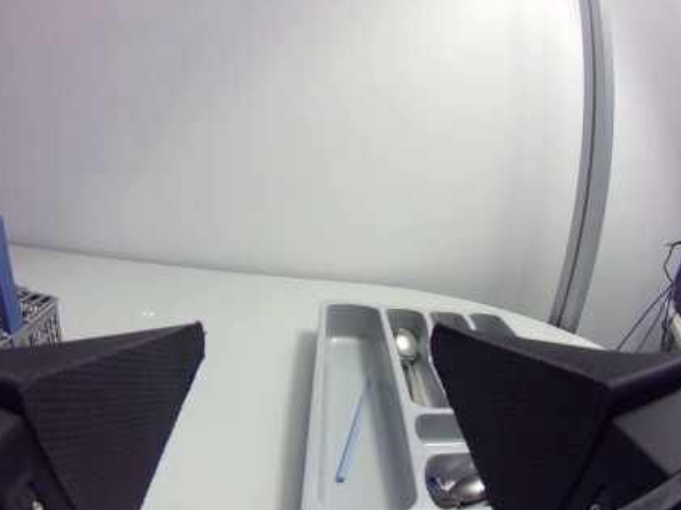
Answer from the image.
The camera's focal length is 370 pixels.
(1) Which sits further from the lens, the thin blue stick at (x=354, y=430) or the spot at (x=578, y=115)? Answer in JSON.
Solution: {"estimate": "spot at (x=578, y=115)"}
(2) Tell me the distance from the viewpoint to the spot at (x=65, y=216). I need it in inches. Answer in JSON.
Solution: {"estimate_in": 28.8}
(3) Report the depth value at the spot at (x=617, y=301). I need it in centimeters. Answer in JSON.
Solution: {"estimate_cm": 91.4}
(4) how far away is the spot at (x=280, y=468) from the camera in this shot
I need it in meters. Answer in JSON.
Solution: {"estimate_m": 0.278}
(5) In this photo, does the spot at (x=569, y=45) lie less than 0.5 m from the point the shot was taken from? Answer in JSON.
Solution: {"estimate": false}
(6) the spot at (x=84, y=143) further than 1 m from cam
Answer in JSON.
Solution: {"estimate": false}
